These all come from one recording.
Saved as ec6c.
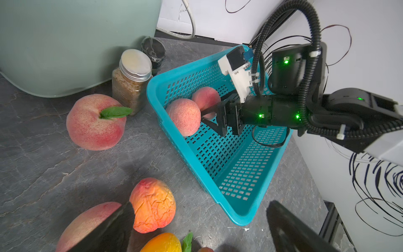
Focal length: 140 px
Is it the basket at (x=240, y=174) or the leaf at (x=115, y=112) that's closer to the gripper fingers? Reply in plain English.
The leaf.
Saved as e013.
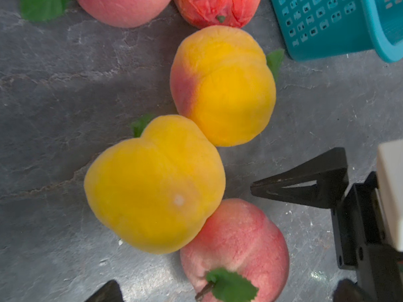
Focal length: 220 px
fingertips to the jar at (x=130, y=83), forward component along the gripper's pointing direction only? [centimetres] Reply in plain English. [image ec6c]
I'd say 15.3 cm.
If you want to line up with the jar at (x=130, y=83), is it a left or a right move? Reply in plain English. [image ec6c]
Pretty sure it's left.
